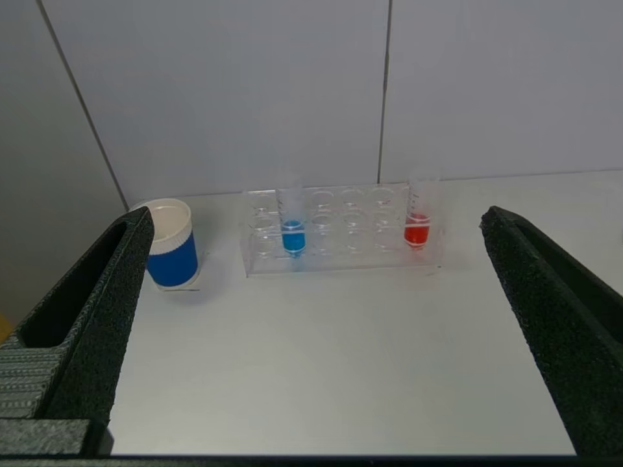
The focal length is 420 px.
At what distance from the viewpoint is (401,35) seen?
49.3 centimetres

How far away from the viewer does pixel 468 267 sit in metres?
0.508

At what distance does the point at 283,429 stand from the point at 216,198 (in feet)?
1.219

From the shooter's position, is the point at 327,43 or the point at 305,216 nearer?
the point at 327,43

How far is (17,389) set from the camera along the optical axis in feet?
0.207

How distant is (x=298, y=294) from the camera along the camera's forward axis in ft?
1.613

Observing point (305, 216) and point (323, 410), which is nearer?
point (323, 410)

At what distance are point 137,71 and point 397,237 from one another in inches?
15.48

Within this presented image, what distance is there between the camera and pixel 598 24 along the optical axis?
1.614 feet

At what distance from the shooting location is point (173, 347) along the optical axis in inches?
17.61

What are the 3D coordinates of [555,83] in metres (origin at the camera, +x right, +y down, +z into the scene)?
(0.304, -0.188, 0.538)

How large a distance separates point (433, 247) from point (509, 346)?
5.76 inches

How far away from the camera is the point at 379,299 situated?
48.1 cm

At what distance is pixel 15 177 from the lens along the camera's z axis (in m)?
0.661

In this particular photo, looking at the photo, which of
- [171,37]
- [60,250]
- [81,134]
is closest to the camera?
[171,37]

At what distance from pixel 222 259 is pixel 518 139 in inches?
17.31

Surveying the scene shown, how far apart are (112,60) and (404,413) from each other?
20.62 inches

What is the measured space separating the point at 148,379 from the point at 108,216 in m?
0.394

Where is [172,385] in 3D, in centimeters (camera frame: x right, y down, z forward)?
(-14.1, 15.3, 41.4)

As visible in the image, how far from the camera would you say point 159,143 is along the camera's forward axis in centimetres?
59.8

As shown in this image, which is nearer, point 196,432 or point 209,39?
point 196,432

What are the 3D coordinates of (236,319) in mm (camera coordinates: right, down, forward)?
(-85, 97, 469)

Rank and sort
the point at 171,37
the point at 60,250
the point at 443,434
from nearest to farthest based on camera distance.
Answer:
the point at 443,434 → the point at 171,37 → the point at 60,250
